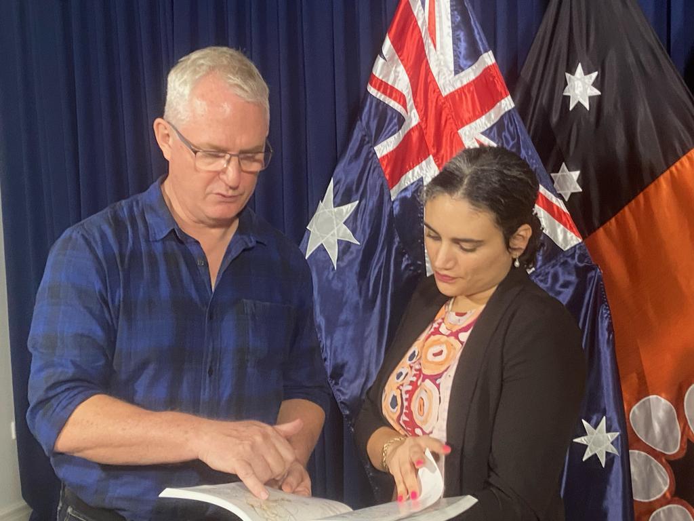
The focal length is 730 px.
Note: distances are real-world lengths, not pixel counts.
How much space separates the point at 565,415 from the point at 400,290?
58cm

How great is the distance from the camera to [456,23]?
186cm

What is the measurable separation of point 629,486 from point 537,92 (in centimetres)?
102

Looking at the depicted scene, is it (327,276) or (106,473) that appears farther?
(327,276)

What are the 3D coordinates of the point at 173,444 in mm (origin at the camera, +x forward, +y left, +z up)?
(1348, 318, -337)

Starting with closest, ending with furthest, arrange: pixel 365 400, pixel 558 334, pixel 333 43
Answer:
pixel 558 334 → pixel 365 400 → pixel 333 43

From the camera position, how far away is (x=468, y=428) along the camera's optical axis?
142 cm

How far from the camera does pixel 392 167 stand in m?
1.90

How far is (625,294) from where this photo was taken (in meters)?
1.82

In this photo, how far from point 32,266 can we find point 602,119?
6.49ft

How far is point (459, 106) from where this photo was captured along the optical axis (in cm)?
183

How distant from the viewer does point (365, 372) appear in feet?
6.06

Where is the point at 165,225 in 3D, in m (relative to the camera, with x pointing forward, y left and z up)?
(1.57, 0.39, 0.07)

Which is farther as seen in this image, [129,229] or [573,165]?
[573,165]

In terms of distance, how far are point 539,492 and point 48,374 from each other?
0.96 m

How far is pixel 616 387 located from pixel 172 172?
111cm

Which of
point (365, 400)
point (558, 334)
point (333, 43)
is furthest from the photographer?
point (333, 43)

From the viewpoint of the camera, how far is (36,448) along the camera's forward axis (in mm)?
2725

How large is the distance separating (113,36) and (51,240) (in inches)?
29.8

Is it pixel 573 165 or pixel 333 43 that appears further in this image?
pixel 333 43

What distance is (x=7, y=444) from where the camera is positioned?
2.78 m

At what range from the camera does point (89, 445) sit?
4.48 ft

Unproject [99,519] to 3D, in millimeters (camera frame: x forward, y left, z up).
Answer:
(1505, 507, -532)
